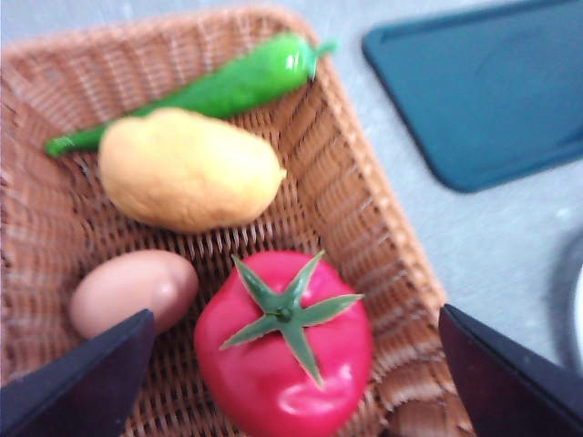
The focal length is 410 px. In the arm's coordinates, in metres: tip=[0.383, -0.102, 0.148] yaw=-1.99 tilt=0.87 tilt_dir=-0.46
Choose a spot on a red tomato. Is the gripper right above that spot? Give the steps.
Red tomato: pixel (283, 356)
Spot straight below the gripper: (296, 348)
Error right in the picture: about -0.004 m
Error up in the picture: about -0.003 m
Picture right, in the arm's axes = (cos(yaw), sin(yaw)) = (cos(-1.99), sin(-1.99)) = (-0.407, -0.913)
Picture up, in the arm's axes = (-sin(yaw), cos(yaw)) = (0.913, -0.407)
Move = error right * picture right + error up * picture up = -0.004 * (-0.407, -0.913) + (-0.003) * (0.913, -0.407) = (-0.001, 0.005) m
Goal = tip + move = (0.383, -0.102) + (-0.001, 0.005) = (0.382, -0.097) m
Length of the move = sqrt((-0.001)^2 + 0.005^2) = 0.005 m
Lined up (within 0.02 m)? 0.005 < 0.02, so yes
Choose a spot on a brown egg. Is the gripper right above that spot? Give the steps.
Brown egg: pixel (131, 291)
Spot straight below the gripper: (296, 348)
Error right in the picture: about -0.075 m
Error up in the picture: about 0.031 m
Picture right, in the arm's axes = (cos(yaw), sin(yaw)) = (cos(-1.99), sin(-1.99)) = (-0.407, -0.913)
Picture up, in the arm's axes = (-sin(yaw), cos(yaw)) = (0.913, -0.407)
Move = error right * picture right + error up * picture up = -0.075 * (-0.407, -0.913) + 0.031 * (0.913, -0.407) = (0.059, 0.056) m
Goal = tip + move = (0.383, -0.102) + (0.059, 0.056) = (0.442, -0.046) m
Length of the move = sqrt(0.059^2 + 0.056^2) = 0.081 m
Lined up (within 0.02 m)? 0.081 >= 0.02, so no
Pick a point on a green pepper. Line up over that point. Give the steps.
Green pepper: pixel (219, 90)
Spot straight below the gripper: (296, 348)
Error right in the picture: about -0.044 m
Error up in the picture: about 0.152 m
Picture right, in the arm's axes = (cos(yaw), sin(yaw)) = (cos(-1.99), sin(-1.99)) = (-0.407, -0.913)
Picture up, in the arm's axes = (-sin(yaw), cos(yaw)) = (0.913, -0.407)
Move = error right * picture right + error up * picture up = -0.044 * (-0.407, -0.913) + 0.152 * (0.913, -0.407) = (0.157, -0.022) m
Goal = tip + move = (0.383, -0.102) + (0.157, -0.022) = (0.540, -0.124) m
Length of the move = sqrt(0.157^2 + (-0.022)^2) = 0.159 m
Lined up already (within 0.02 m)? 0.159 >= 0.02, so no
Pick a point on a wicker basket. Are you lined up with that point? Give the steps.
Wicker basket: pixel (365, 209)
Spot straight below the gripper: (296, 348)
Error right in the picture: about 0.039 m
Error up in the picture: about 0.078 m
Picture right, in the arm's axes = (cos(yaw), sin(yaw)) = (cos(-1.99), sin(-1.99)) = (-0.407, -0.913)
Picture up, in the arm's axes = (-sin(yaw), cos(yaw)) = (0.913, -0.407)
Move = error right * picture right + error up * picture up = 0.039 * (-0.407, -0.913) + 0.078 * (0.913, -0.407) = (0.055, -0.067) m
Goal = tip + move = (0.383, -0.102) + (0.055, -0.067) = (0.438, -0.169) m
Length of the move = sqrt(0.055^2 + (-0.067)^2) = 0.087 m
Lined up (within 0.02 m)? 0.087 >= 0.02, so no
